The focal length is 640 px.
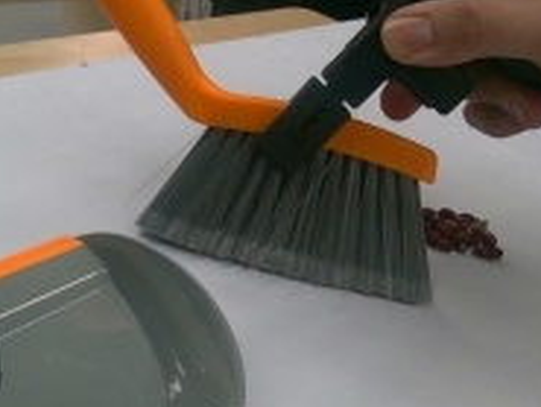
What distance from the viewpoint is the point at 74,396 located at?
217mm

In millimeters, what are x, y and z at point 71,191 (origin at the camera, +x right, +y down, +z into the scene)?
(-105, -6, 330)

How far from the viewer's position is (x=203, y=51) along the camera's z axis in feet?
1.830

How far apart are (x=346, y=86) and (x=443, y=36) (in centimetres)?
4.4

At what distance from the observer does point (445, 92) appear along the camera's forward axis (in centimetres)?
26.8

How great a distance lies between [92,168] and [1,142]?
0.183 feet

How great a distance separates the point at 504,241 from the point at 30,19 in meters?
1.532

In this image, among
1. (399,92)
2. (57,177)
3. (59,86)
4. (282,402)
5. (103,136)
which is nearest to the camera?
(282,402)

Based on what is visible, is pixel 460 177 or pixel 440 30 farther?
pixel 460 177

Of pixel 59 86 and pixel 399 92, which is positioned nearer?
pixel 399 92

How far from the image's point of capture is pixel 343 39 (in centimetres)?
66.7

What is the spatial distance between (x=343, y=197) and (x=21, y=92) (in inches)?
9.55

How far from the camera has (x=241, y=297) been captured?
28.6 centimetres

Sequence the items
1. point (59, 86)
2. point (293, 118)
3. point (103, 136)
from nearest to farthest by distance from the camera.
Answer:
point (293, 118) < point (103, 136) < point (59, 86)

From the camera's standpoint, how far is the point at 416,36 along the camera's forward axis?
23.8cm

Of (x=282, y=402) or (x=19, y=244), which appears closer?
(x=282, y=402)

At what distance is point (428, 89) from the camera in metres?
0.267

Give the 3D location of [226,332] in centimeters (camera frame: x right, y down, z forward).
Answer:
(-1.5, 4.5, 21.7)

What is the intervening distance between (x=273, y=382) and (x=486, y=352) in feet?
0.345

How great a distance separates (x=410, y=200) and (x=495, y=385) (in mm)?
91

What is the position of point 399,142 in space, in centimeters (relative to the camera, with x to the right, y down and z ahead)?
(5.6, -2.7, 28.8)

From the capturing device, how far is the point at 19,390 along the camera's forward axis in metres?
0.213

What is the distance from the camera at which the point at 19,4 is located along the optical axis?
5.199ft
